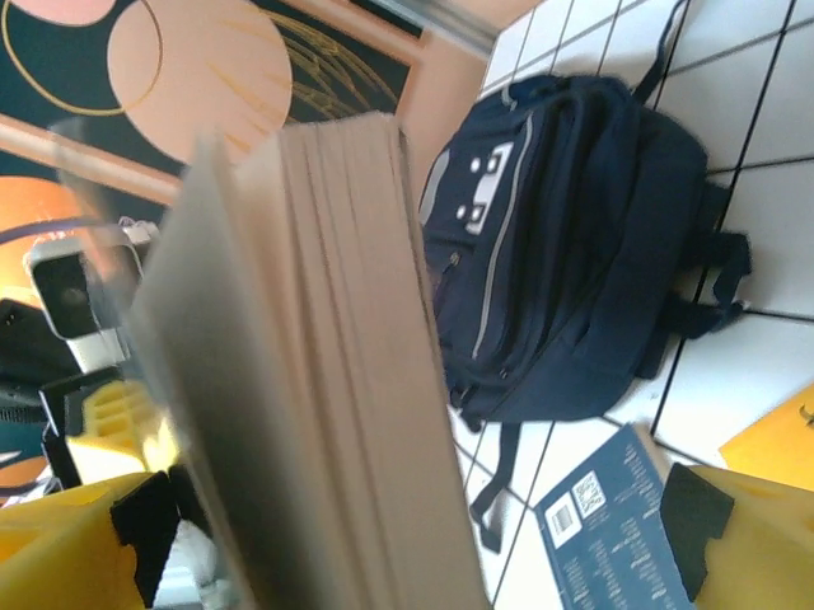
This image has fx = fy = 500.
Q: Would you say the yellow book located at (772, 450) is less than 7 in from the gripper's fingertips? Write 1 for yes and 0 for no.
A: 0
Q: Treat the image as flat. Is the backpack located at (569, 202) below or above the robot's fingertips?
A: above
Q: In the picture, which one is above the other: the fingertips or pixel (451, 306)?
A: pixel (451, 306)
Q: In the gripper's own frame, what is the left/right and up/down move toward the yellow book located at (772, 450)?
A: right by 7.8 in; down by 4.7 in
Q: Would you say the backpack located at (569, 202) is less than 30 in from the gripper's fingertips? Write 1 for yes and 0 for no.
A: 1
